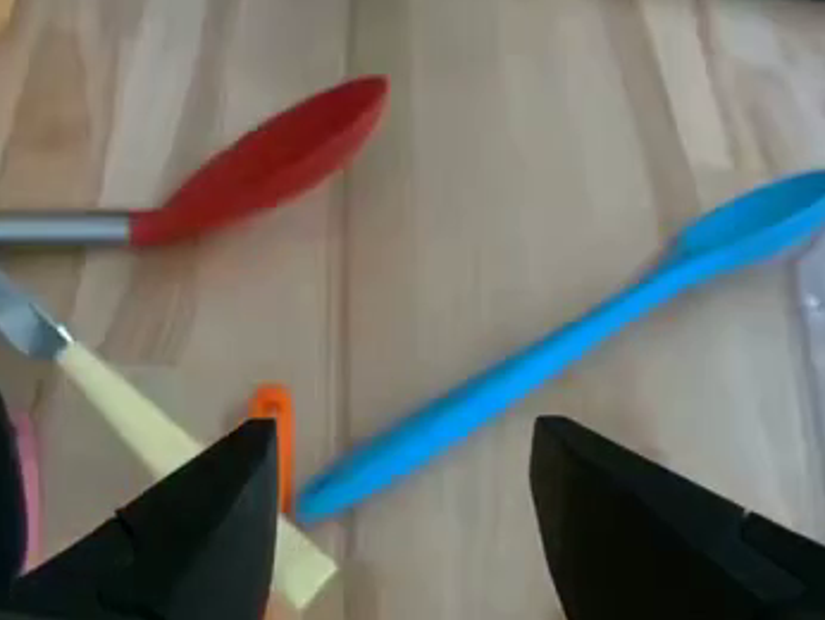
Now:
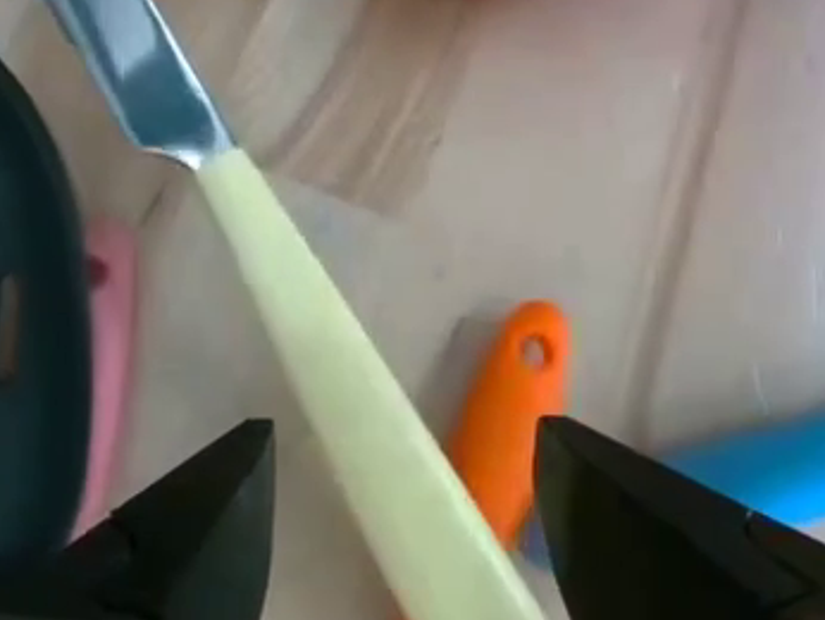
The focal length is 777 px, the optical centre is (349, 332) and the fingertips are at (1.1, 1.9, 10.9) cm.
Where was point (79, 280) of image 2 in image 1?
[5, 436]
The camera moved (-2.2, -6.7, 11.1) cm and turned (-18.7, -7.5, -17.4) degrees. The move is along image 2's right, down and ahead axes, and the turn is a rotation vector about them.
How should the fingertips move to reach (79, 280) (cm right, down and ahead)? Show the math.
Same point in image 1: (5, 436)
Lens distortion: small
With the camera's turn undone = (5, 436) rotated by (18.7, 7.5, 17.4) degrees = (135, 93)
Parallax in y = 93 - 280 = -187 px
Pixels from centre = 93 - 332 = -239 px
Depth = (focal length × move down - pixels from centre × move ahead) / parallax = (777 × (-6.7) - (-239) × 11.1) / (-187) = (-5205.9 - (-2652.9)) / (-187) = -2553 / (-187) = 13.7 cm
Right of the camera = (x - centre x) × depth / focal length = (79 - 349) × 13.7 / 777 = -4.8 cm
Down from the camera = (y - centre y) × depth / focal length = (280 - 332) × 13.7 / 777 = -0.9 cm
From the fingertips = (right, down, depth) - fingertips = (-4.8, -0.9, 13.7) - (1.1, 1.9, 10.9) = (-5.9, -2.8, 2.8) cm
Between the fingers? no
